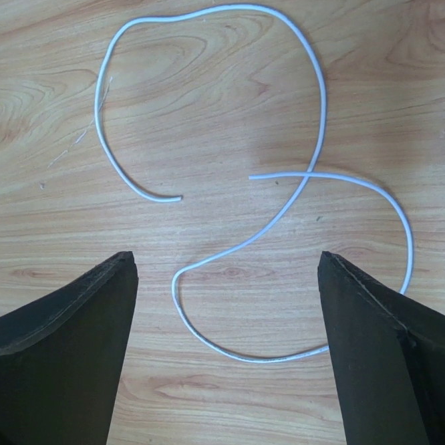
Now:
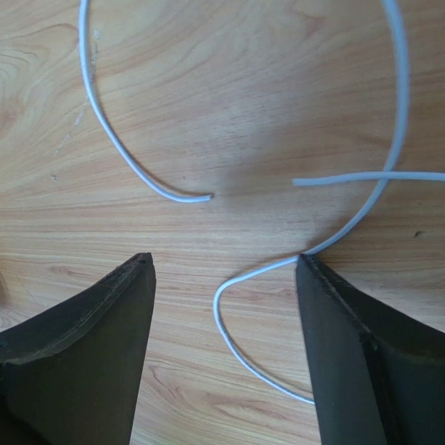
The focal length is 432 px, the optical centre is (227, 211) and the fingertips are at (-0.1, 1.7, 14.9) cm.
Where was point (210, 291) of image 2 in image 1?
[168, 276]
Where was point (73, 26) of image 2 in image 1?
[93, 71]
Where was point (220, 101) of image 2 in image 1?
[197, 130]
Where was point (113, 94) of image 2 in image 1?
[116, 121]
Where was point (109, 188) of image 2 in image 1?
[94, 194]
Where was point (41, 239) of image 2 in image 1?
[10, 243]
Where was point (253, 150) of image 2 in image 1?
[216, 164]
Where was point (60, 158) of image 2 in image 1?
[53, 169]
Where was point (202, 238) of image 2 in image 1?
[168, 232]
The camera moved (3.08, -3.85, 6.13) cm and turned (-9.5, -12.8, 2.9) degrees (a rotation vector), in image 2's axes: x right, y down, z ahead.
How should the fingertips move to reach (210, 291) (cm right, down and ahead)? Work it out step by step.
Match in image 1: (168, 276)
Lens distortion: small
Without the rotation = (168, 276) rotated by (9.5, 12.8, -2.9) degrees = (267, 204)
Parallax in y = 204 − 291 = -87 px
Pixels from centre = 204 − 211 = -7 px
Depth = (focal length × move down − pixels from centre × move ahead) / parallax = (432 × (-3.85) − (-7) × 6.13) / (-87) = (-1663.2 − (-42.91)) / (-87) = -1620.29 / (-87) = 18.6 cm
Right of the camera = (x − centre x) × depth / focal length = (210 − 227) × 18.6 / 432 = -0.7 cm
Down from the camera = (y − centre y) × depth / focal length = (291 − 211) × 18.6 / 432 = 3.4 cm
Offset = (right, down, depth) − fingertips = (-0.7, 3.4, 18.6) − (-0.1, 1.7, 14.9) = (-0.6, 1.7, 3.7) cm
Would closing now pinch that exact spot? no
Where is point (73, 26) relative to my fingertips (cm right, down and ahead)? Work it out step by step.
Match in image 1: (93, 71)
Lens distortion: small
Without the rotation = (93, 71) rotated by (9.5, 12.8, -2.9) degrees = (179, 0)
Parallax in x = 179 − 73 = 106 px
Pixels from centre = 179 − 227 = -48 px
Depth = (focal length × move right − pixels from centre × move ahead) / parallax = (432 × 3.08 − (-48) × 6.13) / 106 = (1330.56 − (-294.24)) / 106 = 1624.8 / 106 = 15.3 cm
Right of the camera = (x − centre x) × depth / focal length = (73 − 227) × 15.3 / 432 = -5.5 cm
Down from the camera = (y − centre y) × depth / focal length = (26 − 211) × 15.3 / 432 = -6.6 cm
Offset = (right, down, depth) − fingertips = (-5.5, -6.6, 15.3) − (-0.1, 1.7, 14.9) = (-5.4, -8.3, 0.4) cm
Would closing now pinch that exact spot? no
